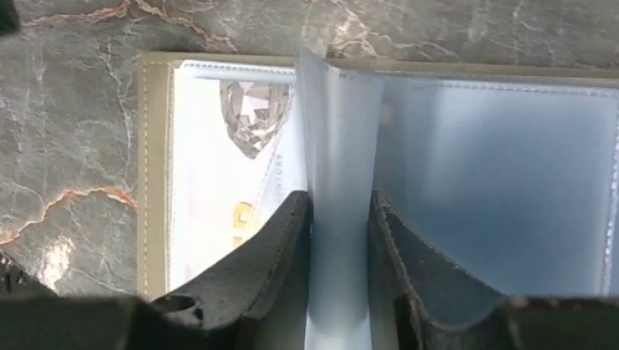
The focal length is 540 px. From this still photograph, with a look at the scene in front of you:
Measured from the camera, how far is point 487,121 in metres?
0.141

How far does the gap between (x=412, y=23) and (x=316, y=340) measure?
0.300 feet

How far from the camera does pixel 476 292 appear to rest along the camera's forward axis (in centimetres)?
7.8

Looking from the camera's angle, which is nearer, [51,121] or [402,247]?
[402,247]

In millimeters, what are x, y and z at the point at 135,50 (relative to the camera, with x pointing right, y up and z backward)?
(-57, 41, -178)

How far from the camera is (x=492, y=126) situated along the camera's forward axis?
0.462 ft

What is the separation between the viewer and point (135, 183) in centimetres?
18.6

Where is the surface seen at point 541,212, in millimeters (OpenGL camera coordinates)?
(62, -10, -140)

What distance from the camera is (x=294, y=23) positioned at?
0.158m

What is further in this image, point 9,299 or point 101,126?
point 101,126

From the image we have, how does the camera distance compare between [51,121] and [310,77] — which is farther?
[51,121]

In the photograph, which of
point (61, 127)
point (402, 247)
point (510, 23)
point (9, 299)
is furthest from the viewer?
point (61, 127)

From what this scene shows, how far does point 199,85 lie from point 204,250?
5.3 cm

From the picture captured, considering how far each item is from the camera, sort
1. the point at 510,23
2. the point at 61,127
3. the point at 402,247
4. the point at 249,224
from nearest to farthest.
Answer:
the point at 402,247 → the point at 510,23 → the point at 249,224 → the point at 61,127

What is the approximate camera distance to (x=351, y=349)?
5.89 inches

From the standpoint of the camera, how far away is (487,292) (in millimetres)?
79

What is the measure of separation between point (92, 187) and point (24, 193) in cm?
3.1

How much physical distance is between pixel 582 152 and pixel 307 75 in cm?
7.6

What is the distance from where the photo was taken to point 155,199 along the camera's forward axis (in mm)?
184

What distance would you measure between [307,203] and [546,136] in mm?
65

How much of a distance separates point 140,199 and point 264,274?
4.34 inches

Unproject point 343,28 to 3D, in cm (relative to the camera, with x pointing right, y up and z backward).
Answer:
(1.0, 4.3, -15.4)

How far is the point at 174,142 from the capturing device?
0.581ft
